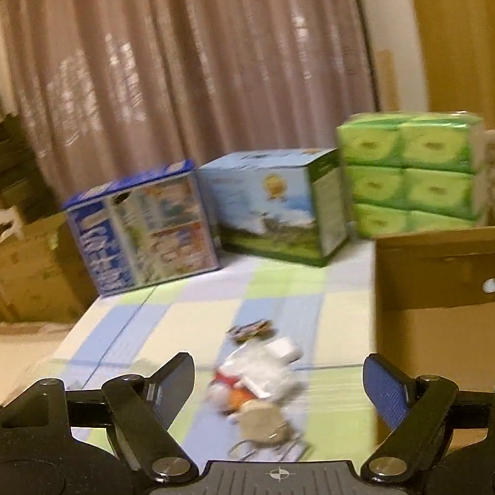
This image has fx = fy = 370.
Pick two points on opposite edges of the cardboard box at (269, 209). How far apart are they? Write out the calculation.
Real size: about 27.4 cm
Edge pixels: (215, 213), (344, 204)
Apparent size = sqrt((344 - 215)^2 + (213 - 204)^2) = 129 px
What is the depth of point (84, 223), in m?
0.665
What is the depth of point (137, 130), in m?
1.597
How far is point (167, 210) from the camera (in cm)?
68.7
